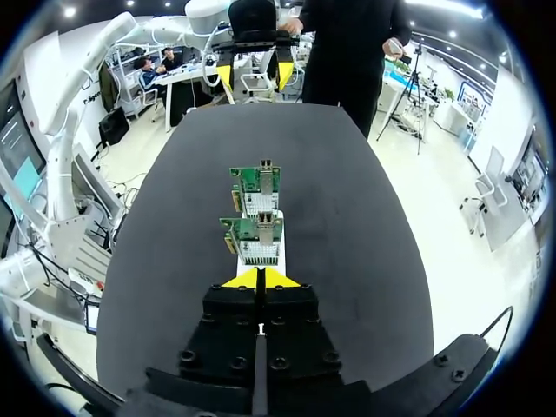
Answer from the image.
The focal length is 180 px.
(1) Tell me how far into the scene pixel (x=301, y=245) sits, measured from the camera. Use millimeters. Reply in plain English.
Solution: From the lens, pixel (x=301, y=245) is about 316 mm away.
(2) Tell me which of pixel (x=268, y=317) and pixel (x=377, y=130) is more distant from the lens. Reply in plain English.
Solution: Between pixel (x=268, y=317) and pixel (x=377, y=130), the more distant from the lens is pixel (x=377, y=130).
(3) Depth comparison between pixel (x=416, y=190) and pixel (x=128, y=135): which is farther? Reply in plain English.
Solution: From the camera's viewpoint, the farther of pixel (x=416, y=190) and pixel (x=128, y=135) is pixel (x=128, y=135).
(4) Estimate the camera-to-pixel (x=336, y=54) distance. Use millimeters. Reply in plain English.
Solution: In this image, the depth of pixel (x=336, y=54) is roughly 594 mm.
